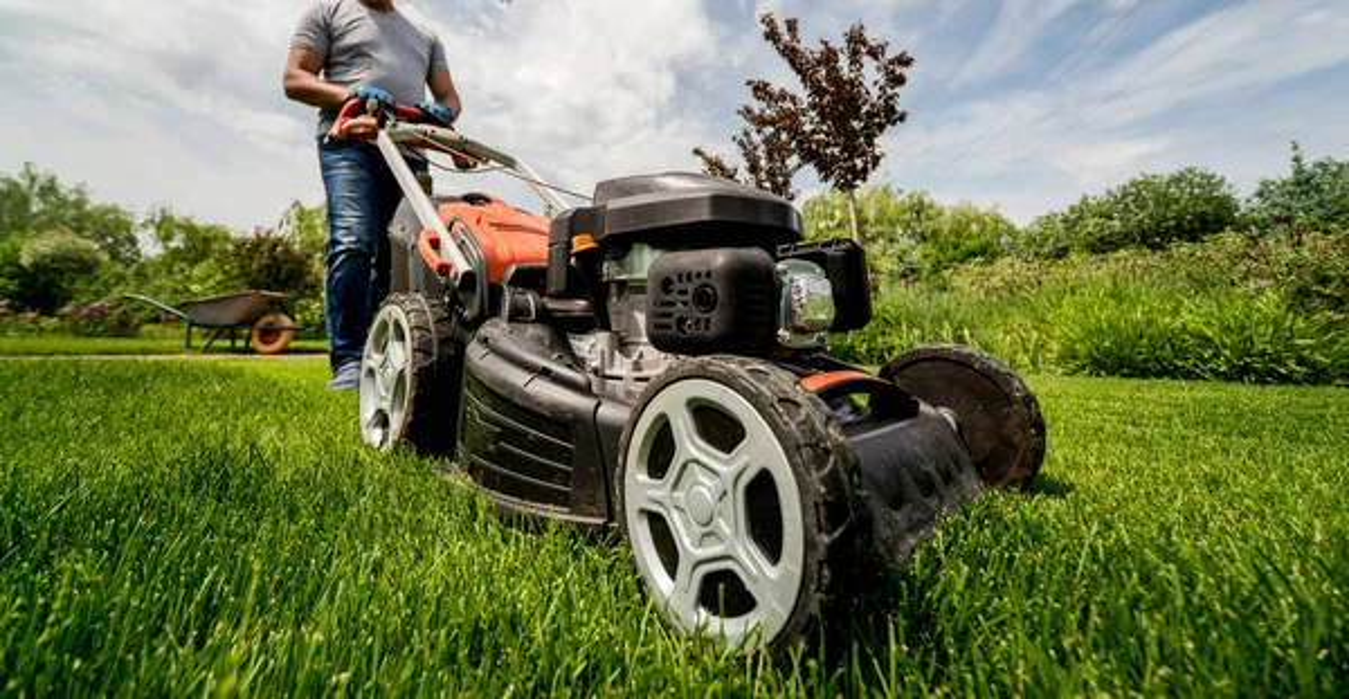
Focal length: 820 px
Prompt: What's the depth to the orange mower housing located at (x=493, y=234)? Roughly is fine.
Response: 1.6 m

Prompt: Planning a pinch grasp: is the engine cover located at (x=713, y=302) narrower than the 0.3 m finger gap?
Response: yes

